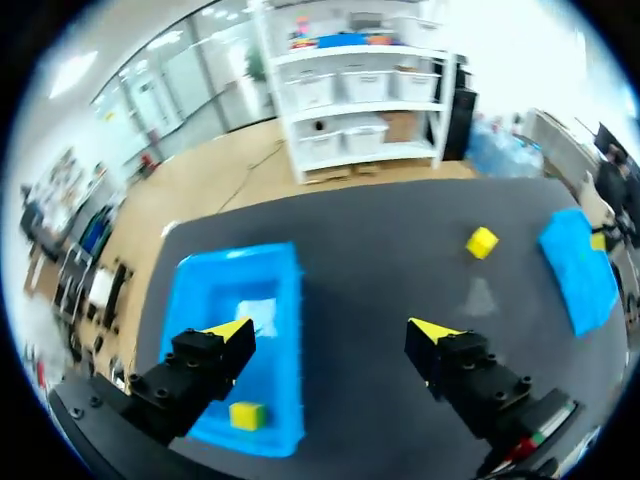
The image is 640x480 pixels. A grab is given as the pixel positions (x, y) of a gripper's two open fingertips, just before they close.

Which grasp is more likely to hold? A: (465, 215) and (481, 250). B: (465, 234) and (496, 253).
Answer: B

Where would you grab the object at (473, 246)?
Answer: [[467, 234], [493, 257]]

